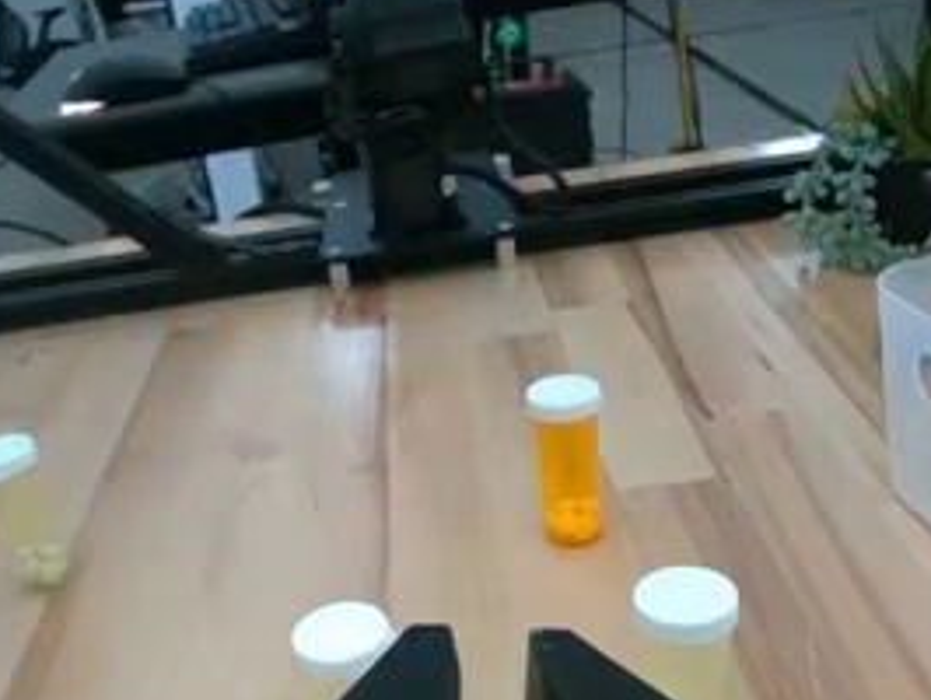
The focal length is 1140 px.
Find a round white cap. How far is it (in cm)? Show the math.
Position in the image: (687, 593)
Endpoints: (635, 605), (736, 605)
Apparent size = 736 - 635 = 101 px
Real size ≈ 2.5 cm
Distance from the camera = focal length · real size / apparent size = 1140 · 2.5 / 101 = 28.2 cm
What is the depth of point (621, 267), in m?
0.684
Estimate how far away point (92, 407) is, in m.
0.613
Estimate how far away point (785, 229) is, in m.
0.696
